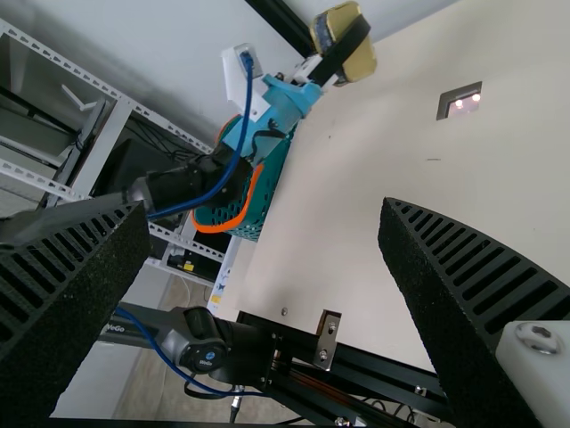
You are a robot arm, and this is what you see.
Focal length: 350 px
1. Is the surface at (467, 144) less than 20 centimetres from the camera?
No
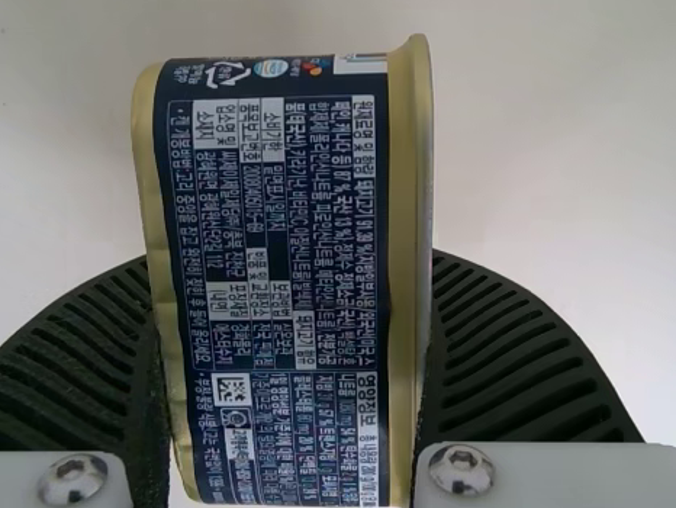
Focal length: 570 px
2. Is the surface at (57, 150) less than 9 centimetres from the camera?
No
